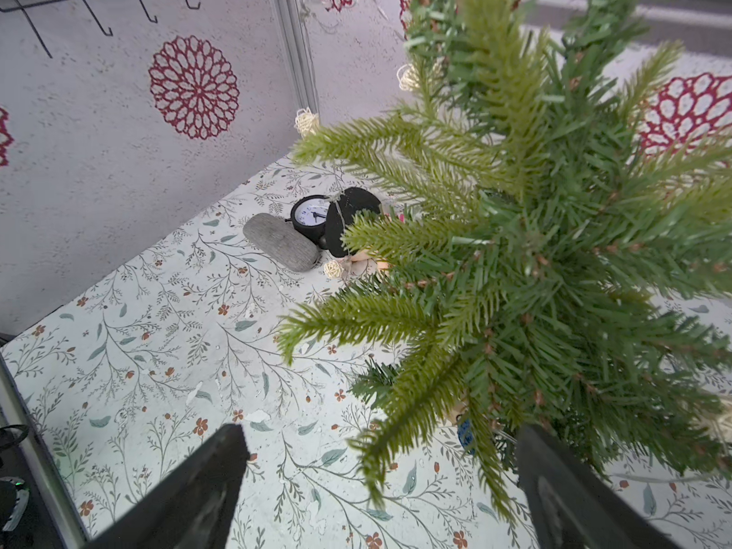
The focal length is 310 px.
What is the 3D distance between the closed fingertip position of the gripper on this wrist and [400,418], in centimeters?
2.2

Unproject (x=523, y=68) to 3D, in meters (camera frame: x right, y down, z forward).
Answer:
(0.050, -0.061, 0.094)

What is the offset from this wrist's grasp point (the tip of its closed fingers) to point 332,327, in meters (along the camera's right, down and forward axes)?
(-0.021, -0.026, 0.050)

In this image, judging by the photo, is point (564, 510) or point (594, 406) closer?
point (564, 510)

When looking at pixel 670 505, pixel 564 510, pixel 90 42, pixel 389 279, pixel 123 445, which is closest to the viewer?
pixel 564 510

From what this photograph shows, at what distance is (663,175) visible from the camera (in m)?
0.142

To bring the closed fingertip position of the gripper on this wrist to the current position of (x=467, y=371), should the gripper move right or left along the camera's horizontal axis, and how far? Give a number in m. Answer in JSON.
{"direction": "right", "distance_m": 0.045}

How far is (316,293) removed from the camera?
1.684 feet

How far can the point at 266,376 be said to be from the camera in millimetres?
439

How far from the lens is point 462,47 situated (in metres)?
0.106

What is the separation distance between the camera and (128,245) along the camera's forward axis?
25.70 inches

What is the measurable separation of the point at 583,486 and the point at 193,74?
772 mm

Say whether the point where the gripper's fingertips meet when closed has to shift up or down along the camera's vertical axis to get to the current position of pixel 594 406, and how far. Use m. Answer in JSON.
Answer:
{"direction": "down", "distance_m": 0.025}

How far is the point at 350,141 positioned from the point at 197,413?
1.344 ft

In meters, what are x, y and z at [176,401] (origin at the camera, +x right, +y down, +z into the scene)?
(-0.255, 0.160, 0.432)

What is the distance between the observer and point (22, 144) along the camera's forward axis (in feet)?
1.578

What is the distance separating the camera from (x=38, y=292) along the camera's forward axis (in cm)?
57.5

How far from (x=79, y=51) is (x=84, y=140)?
0.122 m

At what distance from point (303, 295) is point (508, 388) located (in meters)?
0.410

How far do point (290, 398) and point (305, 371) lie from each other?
1.45 inches

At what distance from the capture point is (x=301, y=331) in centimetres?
14.1

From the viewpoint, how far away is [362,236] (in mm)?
167

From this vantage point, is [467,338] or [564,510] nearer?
[564,510]

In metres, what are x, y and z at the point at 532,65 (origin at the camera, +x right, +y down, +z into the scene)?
(0.054, -0.063, 0.095)

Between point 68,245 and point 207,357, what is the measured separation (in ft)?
1.176

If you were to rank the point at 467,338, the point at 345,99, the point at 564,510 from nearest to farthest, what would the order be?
the point at 564,510, the point at 467,338, the point at 345,99

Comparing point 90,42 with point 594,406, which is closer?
point 594,406
